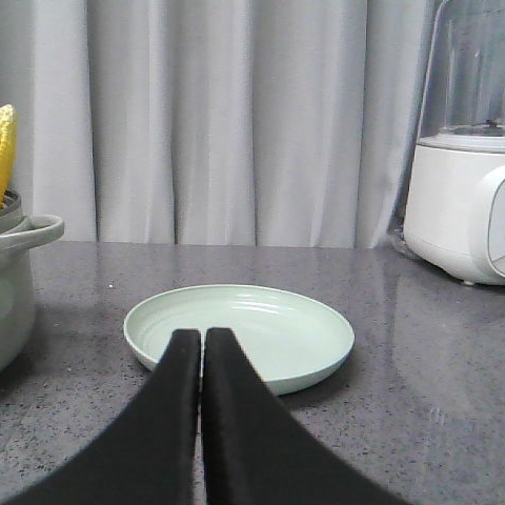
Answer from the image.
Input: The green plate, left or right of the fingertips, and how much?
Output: 7.1 cm to the right
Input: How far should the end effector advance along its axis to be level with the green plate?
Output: 32.1 cm
